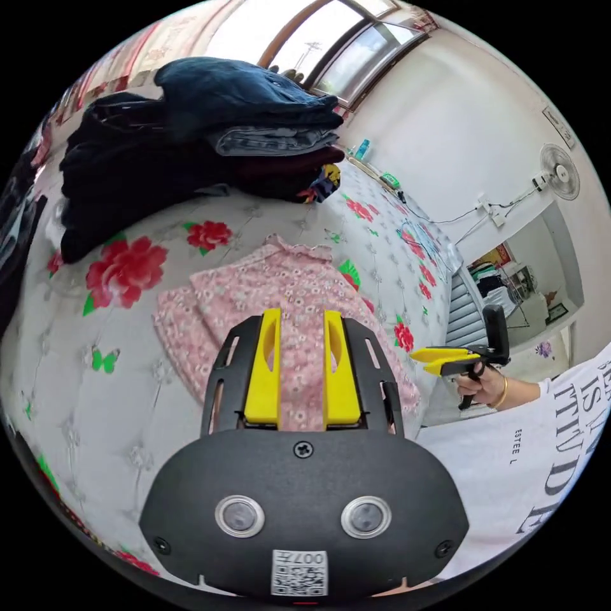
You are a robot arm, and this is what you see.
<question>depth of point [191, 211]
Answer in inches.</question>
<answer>10.5in</answer>
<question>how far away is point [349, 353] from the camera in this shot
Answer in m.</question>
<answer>0.089m</answer>
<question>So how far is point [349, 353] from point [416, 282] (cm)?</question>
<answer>59.0cm</answer>
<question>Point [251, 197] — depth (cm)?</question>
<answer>35.4cm</answer>
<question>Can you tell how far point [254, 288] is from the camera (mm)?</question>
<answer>240mm</answer>
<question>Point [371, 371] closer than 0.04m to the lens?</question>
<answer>no</answer>
